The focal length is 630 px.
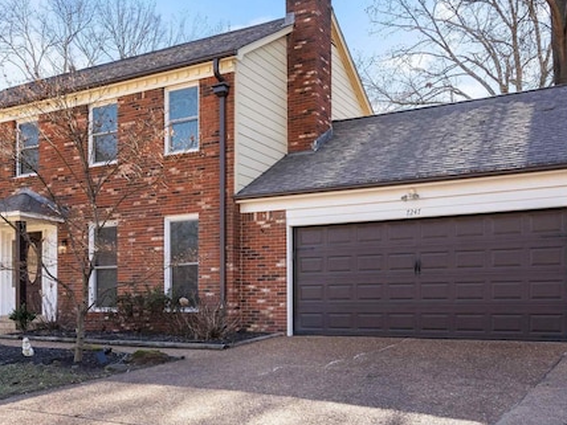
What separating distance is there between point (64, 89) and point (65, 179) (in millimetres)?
4303

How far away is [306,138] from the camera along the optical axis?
42.7 ft

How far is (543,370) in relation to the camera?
7.17 metres

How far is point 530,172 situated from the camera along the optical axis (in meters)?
9.18

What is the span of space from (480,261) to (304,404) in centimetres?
481

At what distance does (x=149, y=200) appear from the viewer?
1207cm

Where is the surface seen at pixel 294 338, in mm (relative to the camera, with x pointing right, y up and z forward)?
(183, -2092, 10556)

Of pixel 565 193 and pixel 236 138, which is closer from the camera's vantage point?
pixel 565 193

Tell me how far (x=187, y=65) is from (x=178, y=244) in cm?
335

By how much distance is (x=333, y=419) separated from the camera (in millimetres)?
5372

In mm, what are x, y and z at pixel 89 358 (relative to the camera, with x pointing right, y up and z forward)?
(-2704, -2027, 8734)

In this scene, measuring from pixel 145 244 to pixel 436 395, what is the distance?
23.7ft

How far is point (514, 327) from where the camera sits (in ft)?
30.8

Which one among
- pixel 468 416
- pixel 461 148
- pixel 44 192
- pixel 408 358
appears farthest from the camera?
pixel 44 192

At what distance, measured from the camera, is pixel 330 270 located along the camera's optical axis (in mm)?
10889

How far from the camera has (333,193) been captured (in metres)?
10.7

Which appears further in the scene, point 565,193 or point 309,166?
point 309,166

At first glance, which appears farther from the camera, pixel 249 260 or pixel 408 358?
pixel 249 260

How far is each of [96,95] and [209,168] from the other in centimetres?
316

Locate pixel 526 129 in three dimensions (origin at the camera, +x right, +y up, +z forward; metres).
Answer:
(4.08, 1.41, 10.65)

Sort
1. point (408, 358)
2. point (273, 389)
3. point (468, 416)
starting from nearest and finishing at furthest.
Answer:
point (468, 416)
point (273, 389)
point (408, 358)

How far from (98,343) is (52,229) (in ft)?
11.5

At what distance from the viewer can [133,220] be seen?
40.0ft
